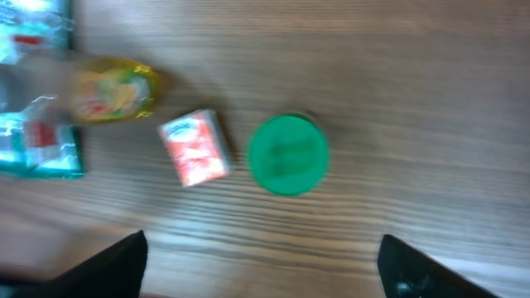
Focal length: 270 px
am I lined up on the green lid seen at 287,154 to within 50 mm
Yes

From the fingertips, how far forward (along the gripper axis) is the green lid seen at 287,154 in mm?
119

